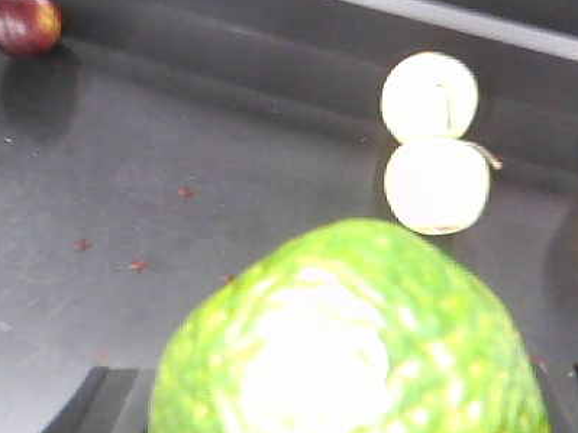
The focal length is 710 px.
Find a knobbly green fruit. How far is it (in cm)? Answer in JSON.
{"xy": [348, 432], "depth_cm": 8.2}
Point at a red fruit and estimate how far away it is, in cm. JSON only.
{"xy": [23, 19], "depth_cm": 65.5}
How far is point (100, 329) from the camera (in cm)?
55.2
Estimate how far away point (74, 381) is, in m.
0.528
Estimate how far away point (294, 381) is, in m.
0.086
